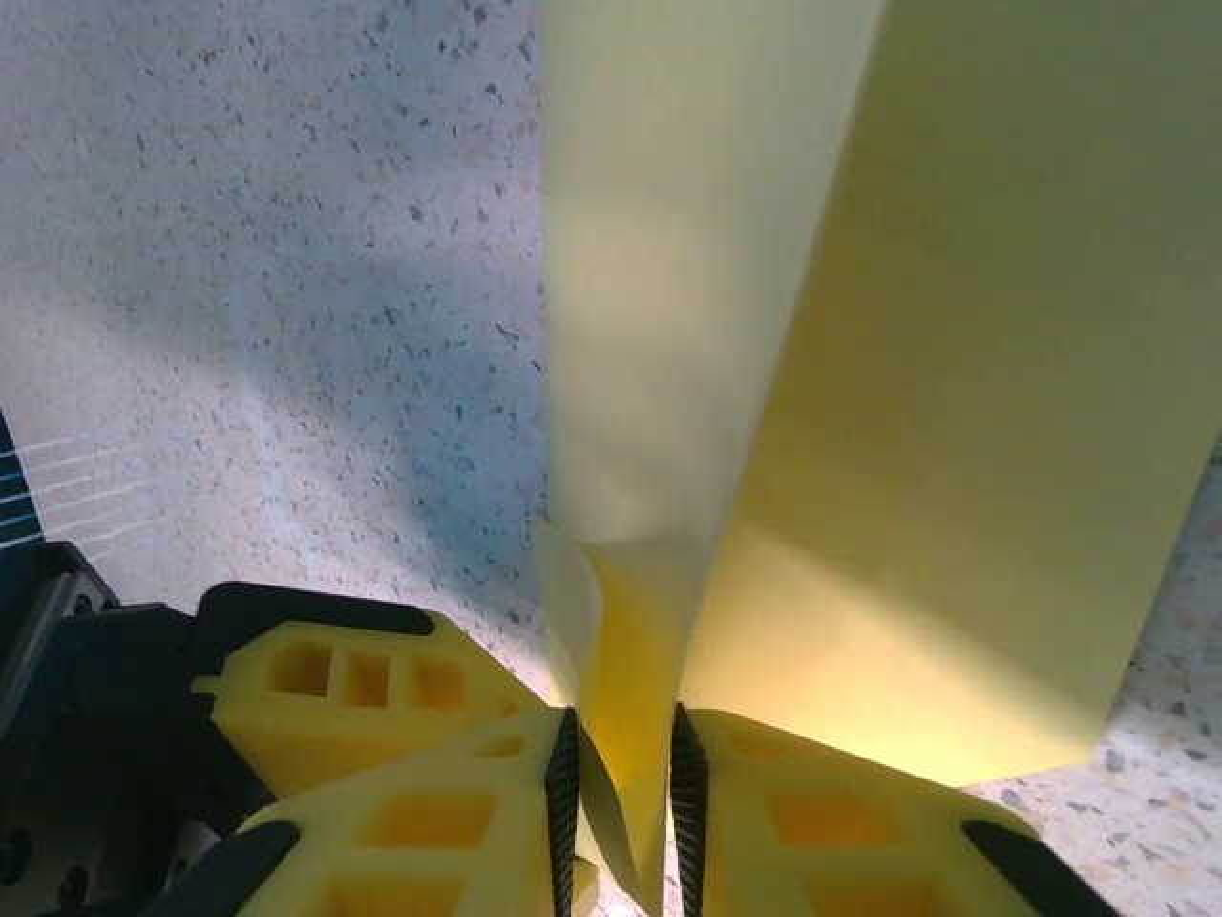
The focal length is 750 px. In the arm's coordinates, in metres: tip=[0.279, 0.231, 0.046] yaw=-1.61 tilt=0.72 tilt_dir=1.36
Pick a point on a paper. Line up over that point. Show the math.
Paper: at (990, 405)
Going straight down, the gripper lands at: (751, 640)
Gap right in the image ≈ 0.028 m
Gap up in the image ≈ 0.041 m
Image right, in the arm's axes = (cos(yaw), sin(yaw)) = (cos(-1.61), sin(-1.61)) = (-0.039, -0.999)
Image up, in the arm's axes = (-sin(yaw), cos(yaw)) = (0.999, -0.039)
Move = gap right × image right + gap up × image up = 0.028 × (-0.039, -0.999) + 0.041 × (0.999, -0.039) = (0.040, -0.030) m
Target = tip + move = (0.279, 0.231) + (0.040, -0.030) = (0.319, 0.201) m
Length of the move = √(0.040² + (-0.030)²) = 0.050 m
Lined up before the move (within 0.02 m)? 0.050 ≥ 0.02, so no
